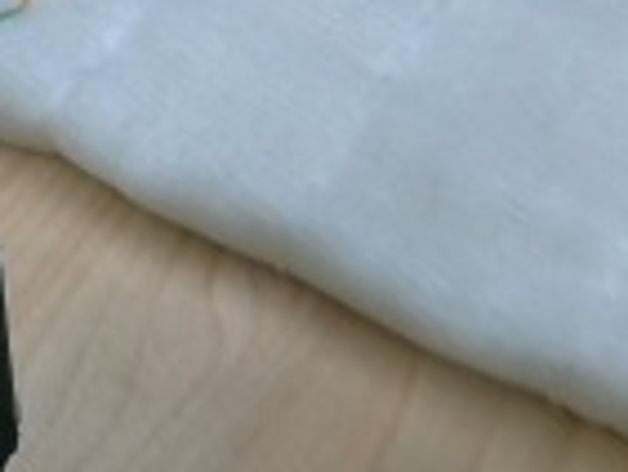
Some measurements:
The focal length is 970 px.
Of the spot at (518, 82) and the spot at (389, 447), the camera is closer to the spot at (389, 447).
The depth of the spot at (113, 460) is 15.1 centimetres.
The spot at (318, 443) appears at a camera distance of 15.2 centimetres.
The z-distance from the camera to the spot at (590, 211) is 15.9 centimetres.
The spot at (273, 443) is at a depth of 15.2 centimetres.
